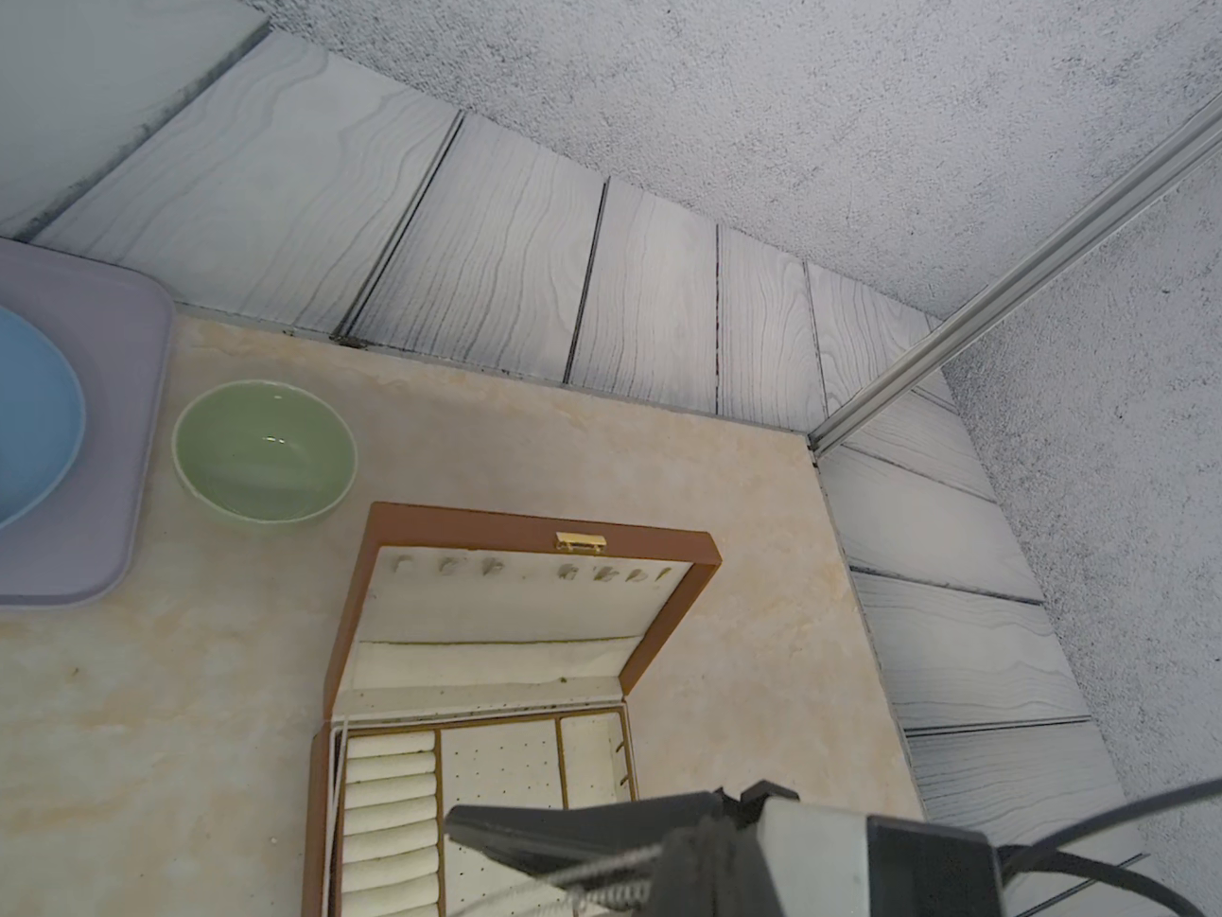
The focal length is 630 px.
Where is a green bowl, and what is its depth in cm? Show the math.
Location: (262, 457)
Edges: (264, 380), (264, 522)
Apparent size = 522 − 380 = 142 px
Actual size ≈ 10.2 cm
Depth = focal length × actual size ÷ apparent size = 630 × 10.2 ÷ 142 = 45.3 cm
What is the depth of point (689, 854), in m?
0.085
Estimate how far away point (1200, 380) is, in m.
0.648
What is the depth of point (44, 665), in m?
0.393
